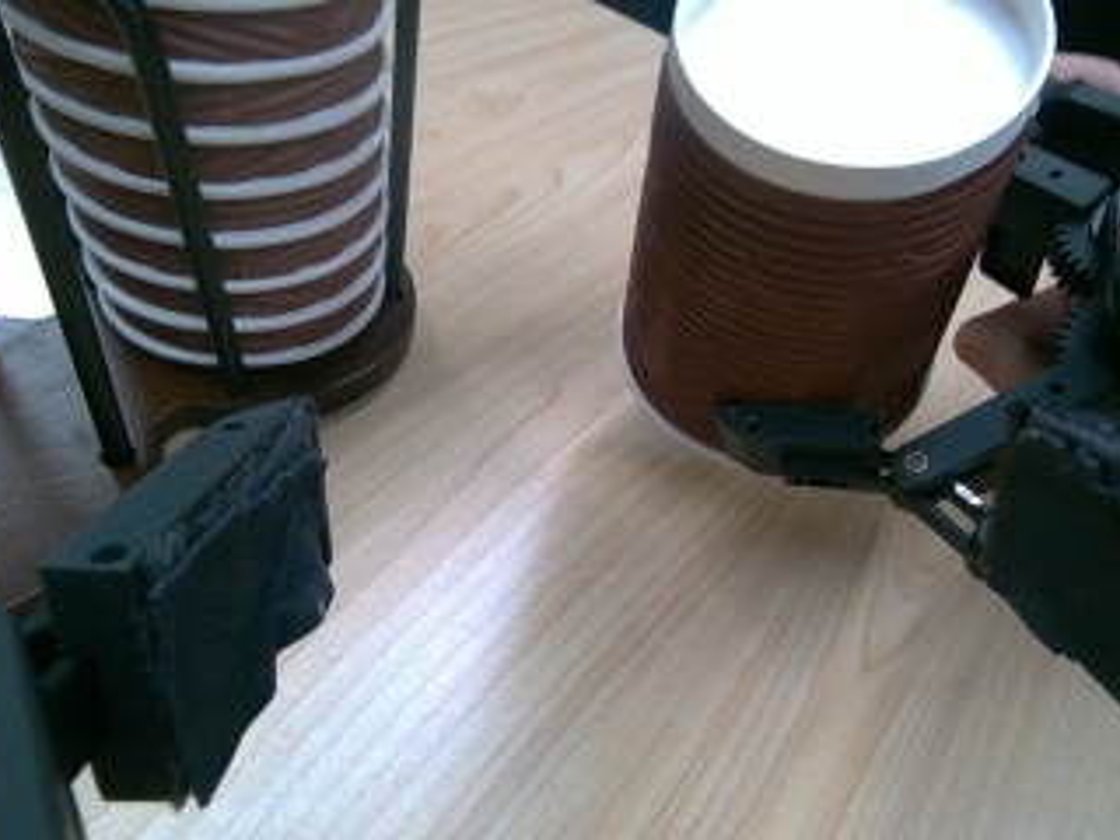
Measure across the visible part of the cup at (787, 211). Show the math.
Actual span ≈ 7.2 cm
Edges: (641, 187), (983, 244)
Span in the image = √((983 - 641)² + (244 - 187)²) = 347 px
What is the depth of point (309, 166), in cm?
18.6
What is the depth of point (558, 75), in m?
0.450
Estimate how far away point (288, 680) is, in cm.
18.0
